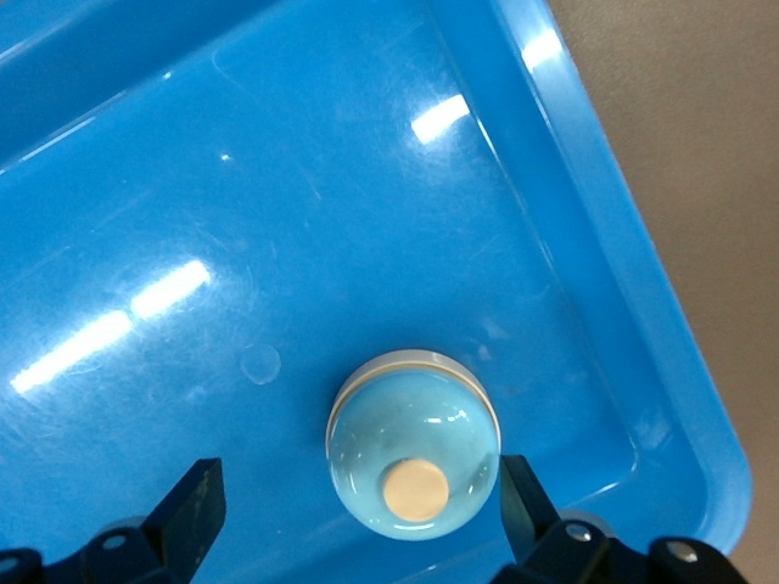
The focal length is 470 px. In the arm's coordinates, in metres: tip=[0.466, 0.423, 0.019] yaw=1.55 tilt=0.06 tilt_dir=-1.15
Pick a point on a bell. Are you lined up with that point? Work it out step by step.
Bell: pixel (414, 443)
Going straight down, the gripper lands at: (361, 465)
Offset right in the picture: about 0.019 m
Offset up in the picture: about 0.015 m
Picture right, in the arm's axes = (cos(yaw), sin(yaw)) = (cos(1.55), sin(1.55)) = (0.021, 1.000)
Picture up, in the arm's axes = (-sin(yaw), cos(yaw)) = (-1.000, 0.021)
Move = offset right * picture right + offset up * picture up = 0.019 * (0.021, 1.000) + 0.015 * (-1.000, 0.021) = (-0.015, 0.019) m
New position = tip + move = (0.466, 0.423) + (-0.015, 0.019) = (0.451, 0.442) m
Distance to move = sqrt((-0.015)^2 + 0.019^2) = 0.024 m
Lined up (within 0.02 m)? 0.024 >= 0.02, so no
